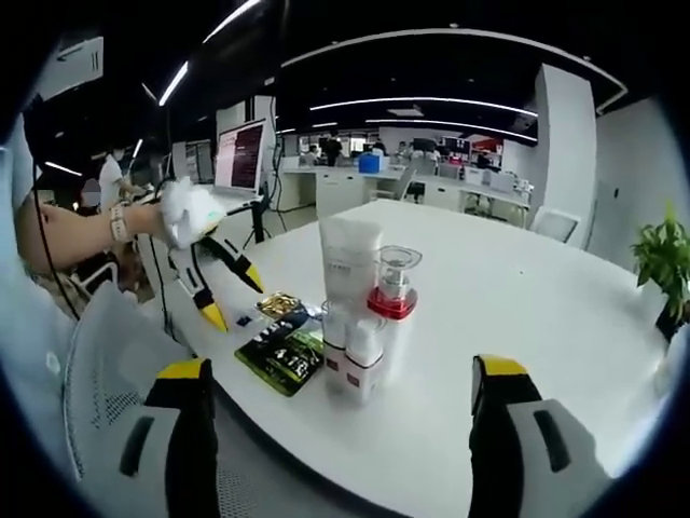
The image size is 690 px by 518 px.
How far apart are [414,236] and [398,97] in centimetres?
468.1

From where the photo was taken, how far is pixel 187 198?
19.4cm

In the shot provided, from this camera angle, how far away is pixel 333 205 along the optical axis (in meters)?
3.037

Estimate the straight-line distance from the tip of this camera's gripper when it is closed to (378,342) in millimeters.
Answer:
55

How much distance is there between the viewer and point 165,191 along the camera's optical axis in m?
0.184

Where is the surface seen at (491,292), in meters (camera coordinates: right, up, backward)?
(0.312, -0.070, -0.402)

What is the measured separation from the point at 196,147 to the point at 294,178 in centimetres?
285.6

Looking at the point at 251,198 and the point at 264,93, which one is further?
the point at 264,93

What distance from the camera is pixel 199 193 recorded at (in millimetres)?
211

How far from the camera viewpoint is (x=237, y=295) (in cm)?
40.7

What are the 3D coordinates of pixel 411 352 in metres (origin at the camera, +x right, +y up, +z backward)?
(0.094, -0.127, -0.284)

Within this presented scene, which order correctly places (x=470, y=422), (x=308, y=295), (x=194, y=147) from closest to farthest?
(x=470, y=422)
(x=308, y=295)
(x=194, y=147)

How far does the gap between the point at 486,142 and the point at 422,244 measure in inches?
214.78

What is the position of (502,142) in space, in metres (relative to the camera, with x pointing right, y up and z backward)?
(3.804, 2.770, -3.873)

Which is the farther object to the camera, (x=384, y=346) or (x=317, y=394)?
(x=317, y=394)

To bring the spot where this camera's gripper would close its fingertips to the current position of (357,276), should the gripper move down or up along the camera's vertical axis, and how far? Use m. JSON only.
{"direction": "up", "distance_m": 0.040}

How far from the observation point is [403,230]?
29.55 inches

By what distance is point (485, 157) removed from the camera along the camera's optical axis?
4226mm

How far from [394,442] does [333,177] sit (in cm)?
299.1

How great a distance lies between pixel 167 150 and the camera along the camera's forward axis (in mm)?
1003

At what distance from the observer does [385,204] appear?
43.65 inches

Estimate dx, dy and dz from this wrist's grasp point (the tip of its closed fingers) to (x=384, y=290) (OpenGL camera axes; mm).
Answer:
(23, 29, -59)

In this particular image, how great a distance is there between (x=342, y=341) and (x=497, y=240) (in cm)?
76.9

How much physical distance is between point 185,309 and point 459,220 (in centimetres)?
100.4

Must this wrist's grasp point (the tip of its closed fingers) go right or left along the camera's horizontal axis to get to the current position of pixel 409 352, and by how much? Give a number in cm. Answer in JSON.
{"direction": "right", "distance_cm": 8.0}

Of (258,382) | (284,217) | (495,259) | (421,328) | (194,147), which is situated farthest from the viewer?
(194,147)

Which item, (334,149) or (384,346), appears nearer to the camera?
(384,346)
